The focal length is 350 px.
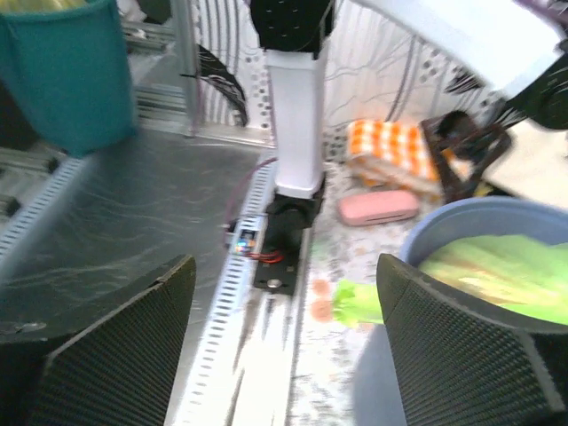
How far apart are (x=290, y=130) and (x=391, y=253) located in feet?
1.12

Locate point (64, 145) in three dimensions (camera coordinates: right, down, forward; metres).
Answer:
(-0.455, -0.148, 0.702)

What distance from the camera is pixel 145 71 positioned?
3.289 feet

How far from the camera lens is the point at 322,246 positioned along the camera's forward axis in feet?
2.06

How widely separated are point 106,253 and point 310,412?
40.0 cm

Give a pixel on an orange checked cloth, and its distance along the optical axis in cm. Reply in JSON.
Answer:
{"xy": [390, 146], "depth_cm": 69.8}

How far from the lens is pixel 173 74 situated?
3.278ft

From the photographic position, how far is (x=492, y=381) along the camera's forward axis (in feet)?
0.21

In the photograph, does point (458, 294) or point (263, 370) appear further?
point (263, 370)

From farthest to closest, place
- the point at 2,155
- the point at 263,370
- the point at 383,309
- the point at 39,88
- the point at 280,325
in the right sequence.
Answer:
the point at 2,155 > the point at 39,88 > the point at 280,325 > the point at 263,370 > the point at 383,309

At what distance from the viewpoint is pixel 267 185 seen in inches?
28.00

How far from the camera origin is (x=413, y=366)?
10.7cm

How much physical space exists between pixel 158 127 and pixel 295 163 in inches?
20.12

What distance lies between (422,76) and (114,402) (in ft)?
2.53

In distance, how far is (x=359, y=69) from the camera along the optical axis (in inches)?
27.88

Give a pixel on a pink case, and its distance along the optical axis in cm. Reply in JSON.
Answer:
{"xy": [377, 207], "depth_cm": 65.1}

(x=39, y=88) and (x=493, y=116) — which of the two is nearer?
(x=39, y=88)

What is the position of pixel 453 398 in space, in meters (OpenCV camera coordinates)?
(0.040, 0.043, 0.081)

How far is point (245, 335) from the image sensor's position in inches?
19.98
